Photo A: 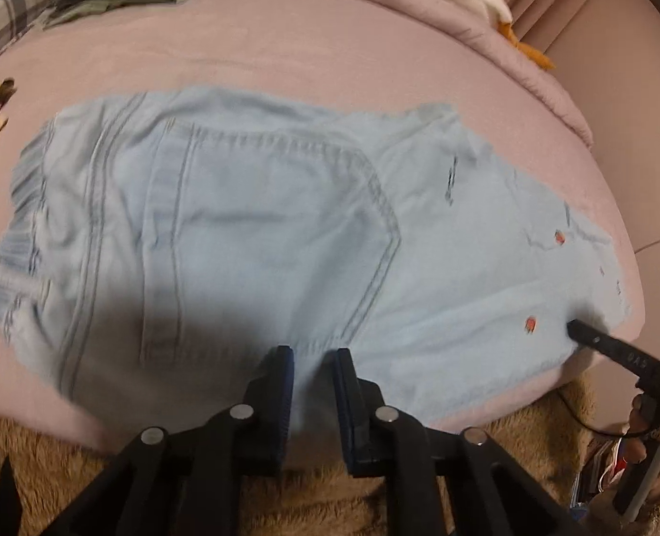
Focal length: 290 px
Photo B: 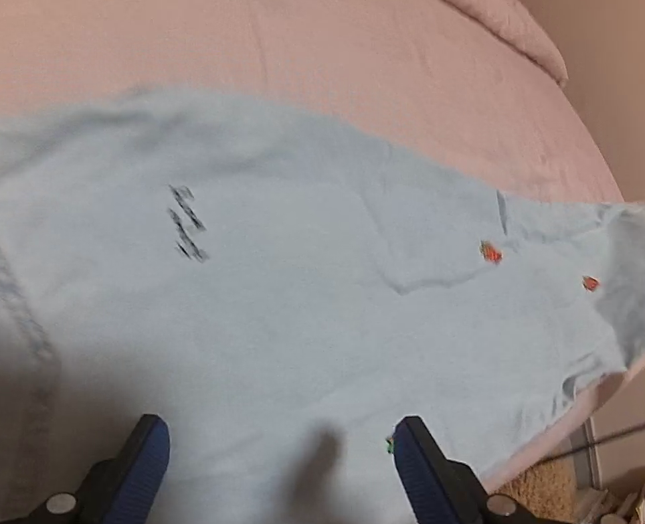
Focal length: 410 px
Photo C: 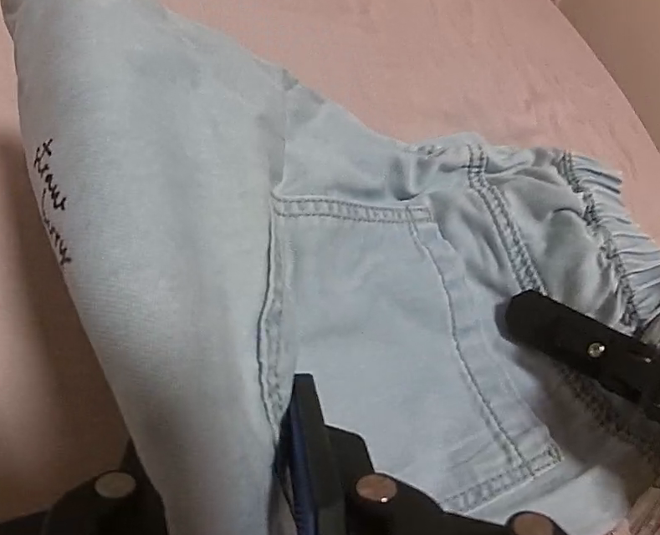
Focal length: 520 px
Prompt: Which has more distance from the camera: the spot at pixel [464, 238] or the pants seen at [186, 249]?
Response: spot at pixel [464, 238]

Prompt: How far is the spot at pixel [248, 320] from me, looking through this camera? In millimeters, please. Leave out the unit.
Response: 115

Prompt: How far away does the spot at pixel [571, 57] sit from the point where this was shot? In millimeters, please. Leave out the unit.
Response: 688

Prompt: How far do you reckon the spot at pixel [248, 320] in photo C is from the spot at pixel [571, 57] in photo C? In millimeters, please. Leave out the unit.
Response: 776

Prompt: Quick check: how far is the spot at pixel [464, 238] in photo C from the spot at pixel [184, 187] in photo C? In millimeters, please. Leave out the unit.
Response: 121

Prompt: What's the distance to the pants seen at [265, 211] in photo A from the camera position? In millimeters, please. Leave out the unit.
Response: 133

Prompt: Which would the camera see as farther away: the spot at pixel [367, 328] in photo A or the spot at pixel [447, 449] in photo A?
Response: spot at pixel [367, 328] in photo A

